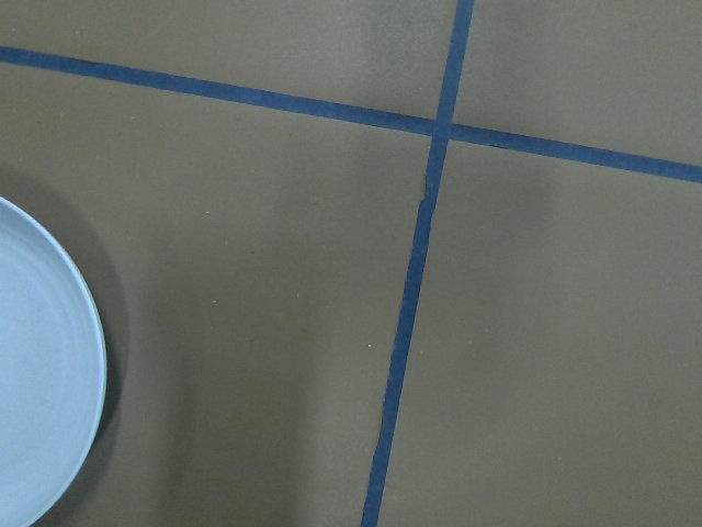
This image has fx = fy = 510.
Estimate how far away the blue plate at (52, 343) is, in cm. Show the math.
True size ≈ 15.8 cm
Edge pixels: (53, 238), (53, 503)
Apparent size = 503 - 238 = 265 px
Distance = focal length · true size / apparent size = 510 · 15.8 / 265 = 30.4 cm
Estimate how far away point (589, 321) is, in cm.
31.6
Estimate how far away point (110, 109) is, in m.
0.32
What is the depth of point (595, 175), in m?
0.31
